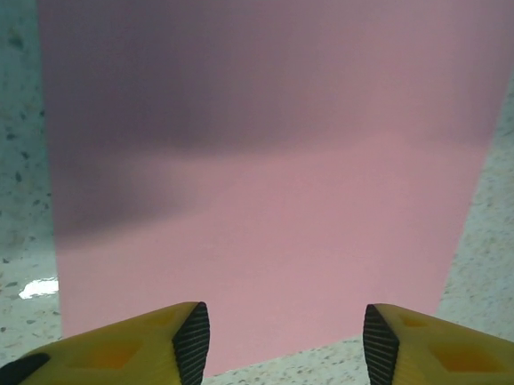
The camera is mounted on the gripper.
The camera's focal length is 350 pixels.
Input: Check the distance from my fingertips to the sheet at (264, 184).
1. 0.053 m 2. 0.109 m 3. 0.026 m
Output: 1.
